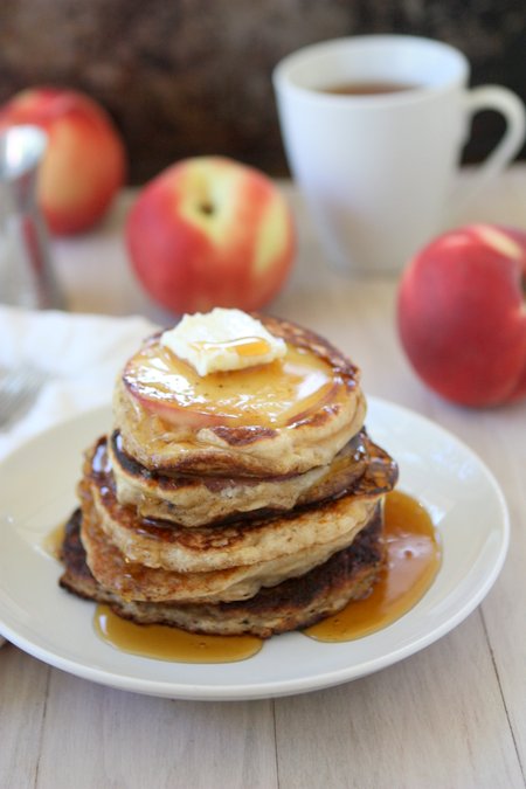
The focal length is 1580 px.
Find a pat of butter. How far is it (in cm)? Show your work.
Location: (222, 341)
Edges: (161, 338), (285, 345)
Size in pixels = √((285 - 161)² + (345 - 338)²) = 124 px
Actual size ≈ 4.0 cm
Distance from the camera = focal length × actual size / size in pixels = 1580 × 4.0 / 124 = 51.0 cm
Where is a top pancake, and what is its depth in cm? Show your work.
Location: (247, 436)
Edges: (123, 441), (364, 401)
Size in pixels = √((364 - 123)² + (441 - 401)²) = 244 px
Actual size ≈ 7.5 cm
Distance from the camera = focal length × actual size / size in pixels = 1580 × 7.5 / 244 = 48.6 cm
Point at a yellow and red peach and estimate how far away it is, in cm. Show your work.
Location: (210, 236)
Edges: (126, 230), (293, 242)
Size in pixels = √((293 - 126)² + (242 - 230)²) = 167 px
Actual size ≈ 7.7 cm
Distance from the camera = focal length × actual size / size in pixels = 1580 × 7.7 / 167 = 72.9 cm
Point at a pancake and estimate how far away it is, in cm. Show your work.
Location: (254, 610)
Edges: (67, 589), (373, 585)
Size in pixels = √((373 - 67)² + (589 - 585)²) = 306 px
Actual size ≈ 9.7 cm
Distance from the camera = focal length × actual size / size in pixels = 1580 × 9.7 / 306 = 50.1 cm
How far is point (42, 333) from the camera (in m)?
0.690
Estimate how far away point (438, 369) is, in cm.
63.9
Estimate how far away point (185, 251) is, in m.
0.715
